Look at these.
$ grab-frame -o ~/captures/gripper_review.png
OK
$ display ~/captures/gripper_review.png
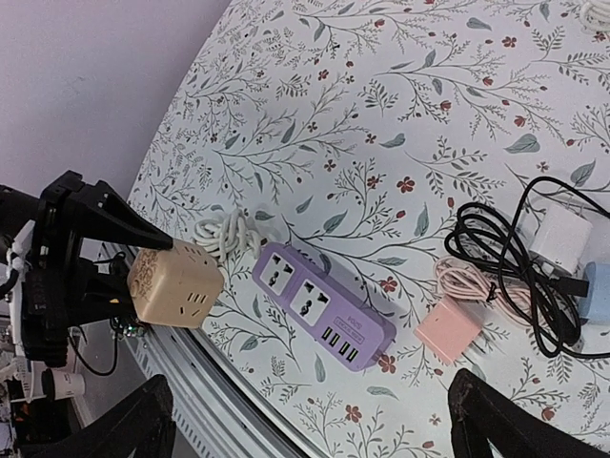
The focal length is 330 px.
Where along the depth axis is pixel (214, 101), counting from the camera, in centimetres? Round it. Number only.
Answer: 53
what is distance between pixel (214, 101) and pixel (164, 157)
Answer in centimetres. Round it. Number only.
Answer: 15
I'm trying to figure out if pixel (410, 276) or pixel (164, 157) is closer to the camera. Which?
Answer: pixel (410, 276)
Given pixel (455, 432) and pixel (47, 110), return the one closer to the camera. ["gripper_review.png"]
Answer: pixel (455, 432)
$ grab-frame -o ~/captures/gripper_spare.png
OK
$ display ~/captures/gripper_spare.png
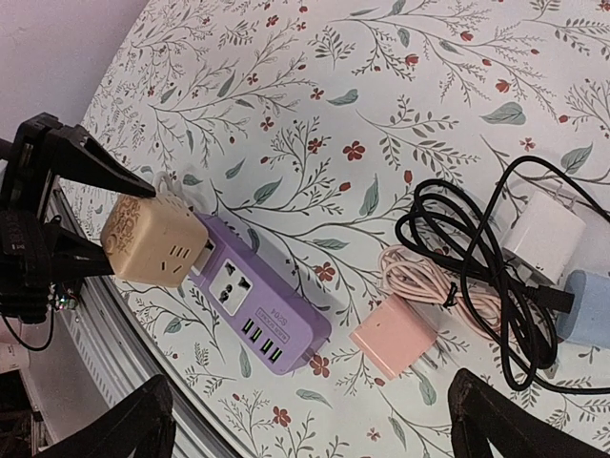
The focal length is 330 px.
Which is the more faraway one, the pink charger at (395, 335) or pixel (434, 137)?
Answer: pixel (434, 137)
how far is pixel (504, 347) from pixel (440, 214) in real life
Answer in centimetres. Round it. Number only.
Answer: 10
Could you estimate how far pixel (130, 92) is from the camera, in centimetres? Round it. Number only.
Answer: 43
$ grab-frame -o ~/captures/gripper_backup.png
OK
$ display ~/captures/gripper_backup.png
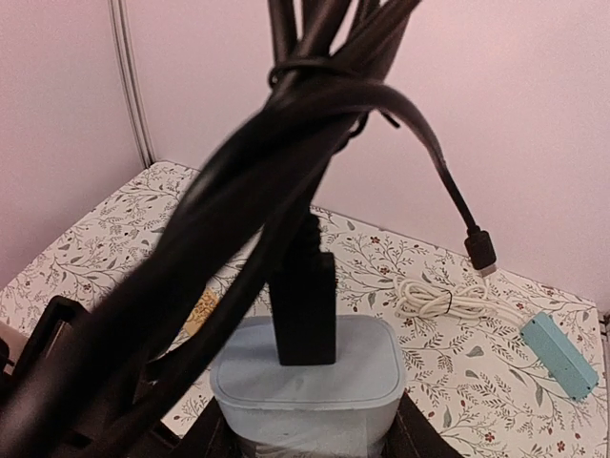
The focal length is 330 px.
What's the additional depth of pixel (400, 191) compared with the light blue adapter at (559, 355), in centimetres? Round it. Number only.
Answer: 20
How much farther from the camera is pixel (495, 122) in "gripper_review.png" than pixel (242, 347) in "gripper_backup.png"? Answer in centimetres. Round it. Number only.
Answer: 19
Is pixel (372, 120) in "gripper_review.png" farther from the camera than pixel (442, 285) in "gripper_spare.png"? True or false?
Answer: true
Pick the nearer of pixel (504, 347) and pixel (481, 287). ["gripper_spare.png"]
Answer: pixel (504, 347)
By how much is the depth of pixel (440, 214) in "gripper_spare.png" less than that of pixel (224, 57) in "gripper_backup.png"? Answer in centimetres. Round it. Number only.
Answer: 34
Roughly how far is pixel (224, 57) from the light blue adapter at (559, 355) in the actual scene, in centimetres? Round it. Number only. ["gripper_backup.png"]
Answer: 77
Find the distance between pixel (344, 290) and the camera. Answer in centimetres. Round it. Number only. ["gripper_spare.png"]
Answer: 24
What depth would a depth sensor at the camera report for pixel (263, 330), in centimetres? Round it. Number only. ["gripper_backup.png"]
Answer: 8
